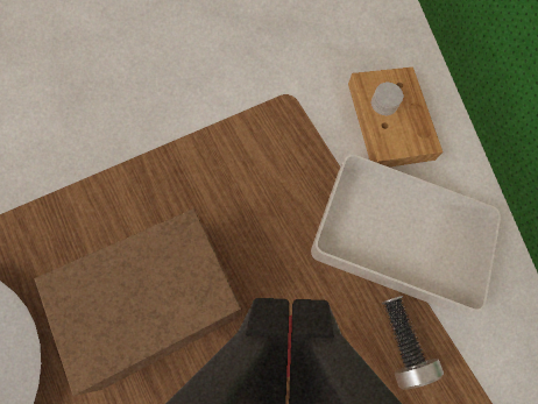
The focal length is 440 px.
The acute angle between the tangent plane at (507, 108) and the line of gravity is 0°.
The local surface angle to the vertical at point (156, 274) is 90°.
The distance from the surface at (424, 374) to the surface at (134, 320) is 22 cm.
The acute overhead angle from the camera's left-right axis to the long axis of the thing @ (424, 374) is 75°.
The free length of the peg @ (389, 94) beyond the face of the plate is 2 cm.
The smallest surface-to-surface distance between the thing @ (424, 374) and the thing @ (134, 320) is 12 cm.
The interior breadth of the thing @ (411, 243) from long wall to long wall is 10 cm.
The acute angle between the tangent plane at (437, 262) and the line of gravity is 90°.
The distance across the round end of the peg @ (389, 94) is 3 cm.
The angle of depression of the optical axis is 70°.
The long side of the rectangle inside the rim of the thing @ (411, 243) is 15 cm.
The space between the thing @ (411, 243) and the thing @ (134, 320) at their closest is 8 cm.
